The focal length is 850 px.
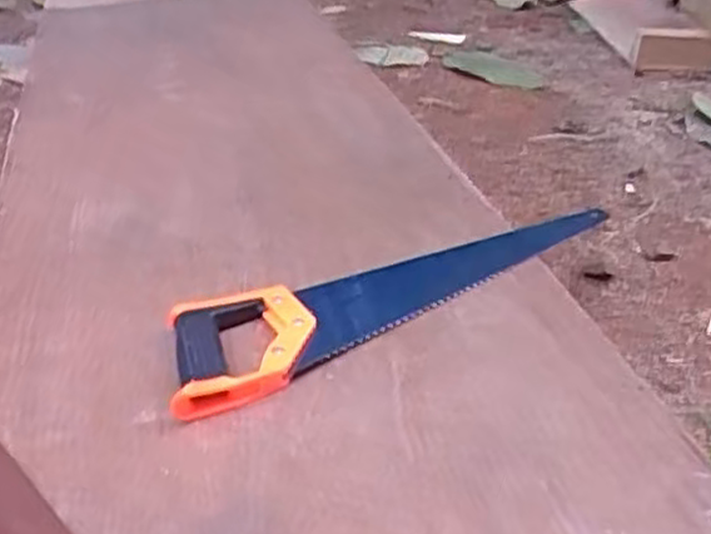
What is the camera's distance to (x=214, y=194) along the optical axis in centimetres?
91.9

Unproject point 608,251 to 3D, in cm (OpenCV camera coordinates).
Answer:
(28.8, -1.8, 96.2)

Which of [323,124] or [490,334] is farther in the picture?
[323,124]

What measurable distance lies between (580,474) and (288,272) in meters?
0.332

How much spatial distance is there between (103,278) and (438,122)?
2.512 ft

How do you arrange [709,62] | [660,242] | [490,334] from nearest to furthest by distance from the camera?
[490,334] → [660,242] → [709,62]

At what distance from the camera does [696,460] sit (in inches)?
21.00

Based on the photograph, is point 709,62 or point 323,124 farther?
point 709,62

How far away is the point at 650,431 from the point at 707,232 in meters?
0.536

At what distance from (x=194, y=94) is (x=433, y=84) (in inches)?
18.27

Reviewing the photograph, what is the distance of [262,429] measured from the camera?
1.907ft

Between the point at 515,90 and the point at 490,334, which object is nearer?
the point at 490,334

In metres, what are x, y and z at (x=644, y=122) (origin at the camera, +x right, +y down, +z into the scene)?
(0.459, -0.230, 1.356)

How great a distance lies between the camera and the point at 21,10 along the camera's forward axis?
1891 millimetres

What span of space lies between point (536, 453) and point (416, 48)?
1.163 metres

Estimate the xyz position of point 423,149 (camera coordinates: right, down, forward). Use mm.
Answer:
(79, -135, 985)

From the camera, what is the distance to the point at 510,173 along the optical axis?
1.177 meters

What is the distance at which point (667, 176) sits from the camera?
1.163 metres

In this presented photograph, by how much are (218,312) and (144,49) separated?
85.3cm

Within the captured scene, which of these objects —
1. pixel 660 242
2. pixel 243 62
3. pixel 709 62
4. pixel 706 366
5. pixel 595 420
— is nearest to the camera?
pixel 595 420

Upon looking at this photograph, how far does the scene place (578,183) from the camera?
1103mm

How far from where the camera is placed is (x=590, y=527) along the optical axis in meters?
0.490

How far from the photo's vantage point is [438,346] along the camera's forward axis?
0.648 meters
